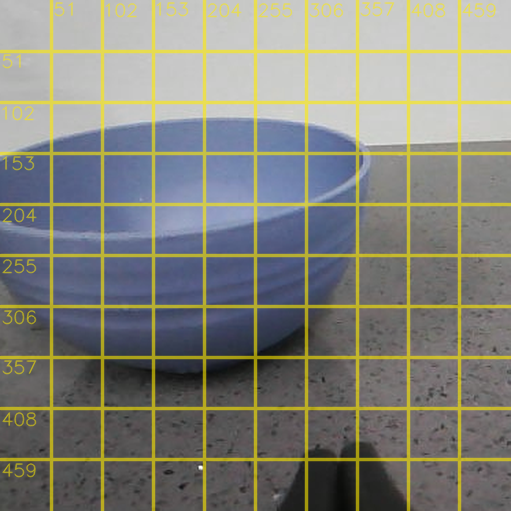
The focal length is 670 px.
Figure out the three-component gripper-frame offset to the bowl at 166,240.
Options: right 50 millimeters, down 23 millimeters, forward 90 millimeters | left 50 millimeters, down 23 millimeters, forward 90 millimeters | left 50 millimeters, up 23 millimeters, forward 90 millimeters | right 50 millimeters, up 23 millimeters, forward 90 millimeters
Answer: left 50 millimeters, up 23 millimeters, forward 90 millimeters
